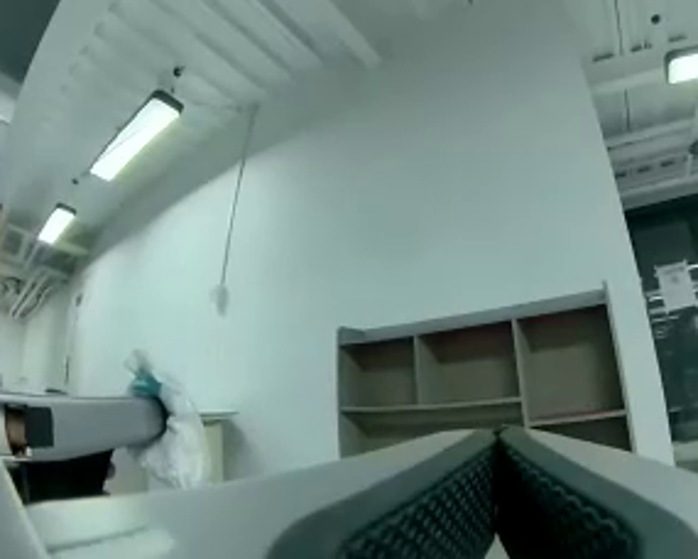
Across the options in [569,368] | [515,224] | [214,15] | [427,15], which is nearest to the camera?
[569,368]

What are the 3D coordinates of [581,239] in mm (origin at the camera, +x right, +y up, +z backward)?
(662, 117, -920)

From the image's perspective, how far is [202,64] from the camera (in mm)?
2181

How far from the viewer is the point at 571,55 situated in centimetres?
107.1

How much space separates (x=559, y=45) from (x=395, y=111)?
76.6 cm

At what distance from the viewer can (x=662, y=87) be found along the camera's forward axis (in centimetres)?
161.4

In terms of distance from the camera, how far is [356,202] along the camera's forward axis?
1587 millimetres

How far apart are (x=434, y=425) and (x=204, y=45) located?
2.294 metres

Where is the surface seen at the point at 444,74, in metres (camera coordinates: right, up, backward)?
(0.362, 0.899, -1.461)

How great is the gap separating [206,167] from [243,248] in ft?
3.305

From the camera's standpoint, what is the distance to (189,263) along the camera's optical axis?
2.479m

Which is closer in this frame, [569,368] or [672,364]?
[569,368]

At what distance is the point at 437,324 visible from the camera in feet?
3.599

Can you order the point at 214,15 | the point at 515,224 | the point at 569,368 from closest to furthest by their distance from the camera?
the point at 569,368
the point at 515,224
the point at 214,15

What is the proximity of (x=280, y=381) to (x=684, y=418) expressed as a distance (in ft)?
10.460

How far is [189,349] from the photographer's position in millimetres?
2231

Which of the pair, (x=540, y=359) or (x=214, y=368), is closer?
(x=540, y=359)

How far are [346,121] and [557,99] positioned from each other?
1.039m

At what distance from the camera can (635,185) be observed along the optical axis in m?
2.547

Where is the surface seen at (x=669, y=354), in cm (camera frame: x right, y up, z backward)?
(270.7, -73.4, -237.4)

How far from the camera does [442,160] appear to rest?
134.1 cm

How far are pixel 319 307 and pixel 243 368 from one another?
21.79 inches

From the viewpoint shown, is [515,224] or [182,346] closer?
[515,224]
